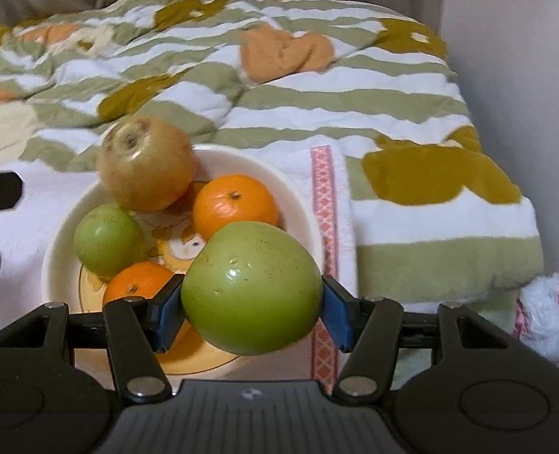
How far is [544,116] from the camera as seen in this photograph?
56.5cm

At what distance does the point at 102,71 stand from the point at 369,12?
2.527 feet

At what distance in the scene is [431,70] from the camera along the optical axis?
0.702 meters

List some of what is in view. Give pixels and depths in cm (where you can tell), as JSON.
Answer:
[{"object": "large green apple", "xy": [250, 288], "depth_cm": 11.1}, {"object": "striped quilt", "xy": [246, 92], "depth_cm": 70.0}, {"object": "yellowish pear", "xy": [146, 162], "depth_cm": 22.2}, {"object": "small green apple", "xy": [108, 240], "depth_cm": 22.3}, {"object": "white plastic bag", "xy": [553, 315]}, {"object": "cream bowl", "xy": [299, 199], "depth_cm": 25.5}]

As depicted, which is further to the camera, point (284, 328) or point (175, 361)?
point (175, 361)

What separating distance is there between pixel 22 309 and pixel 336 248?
256 millimetres

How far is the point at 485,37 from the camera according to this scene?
740 mm

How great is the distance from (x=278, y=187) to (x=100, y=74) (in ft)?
2.283

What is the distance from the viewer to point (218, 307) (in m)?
0.111

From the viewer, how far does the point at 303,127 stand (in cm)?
63.2

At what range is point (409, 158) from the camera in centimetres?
46.2

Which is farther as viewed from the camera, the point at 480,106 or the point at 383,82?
the point at 480,106

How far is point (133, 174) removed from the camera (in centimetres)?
22.1

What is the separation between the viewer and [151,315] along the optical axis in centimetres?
10.0

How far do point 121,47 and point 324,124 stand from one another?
2.142ft

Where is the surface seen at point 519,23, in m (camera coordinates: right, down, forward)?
(0.550, -0.431, 0.577)

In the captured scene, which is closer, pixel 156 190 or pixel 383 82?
pixel 156 190

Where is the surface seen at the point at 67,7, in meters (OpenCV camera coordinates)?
(-0.800, -0.830, 1.013)
